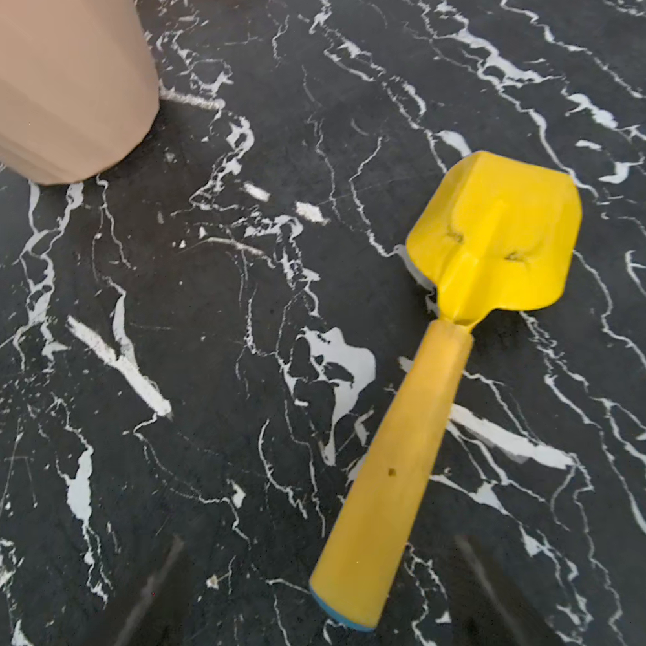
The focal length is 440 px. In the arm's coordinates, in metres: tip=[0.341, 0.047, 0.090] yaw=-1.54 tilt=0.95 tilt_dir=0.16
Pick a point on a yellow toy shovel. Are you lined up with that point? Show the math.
Yellow toy shovel: at (490, 241)
Where the gripper would land if lowered vertically: (350, 552)
Gap right in the image ≈ 0.060 m
Gap up in the image ≈ 0.105 m
Image right, in the arm's axes = (cos(yaw), sin(yaw)) = (cos(-1.54), sin(-1.54)) = (0.031, -1.000)
Image up, in the arm's axes = (-sin(yaw), cos(yaw)) = (1.000, 0.031)
Move = gap right × image right + gap up × image up = 0.060 × (0.031, -1.000) + 0.105 × (1.000, 0.031) = (0.107, -0.057) m
New position = tip + move = (0.341, 0.047) + (0.107, -0.057) = (0.448, -0.010) m
Distance to move = √(0.107² + (-0.057)²) = 0.121 m
Lined up (within 0.02 m)? 0.121 ≥ 0.02, so no
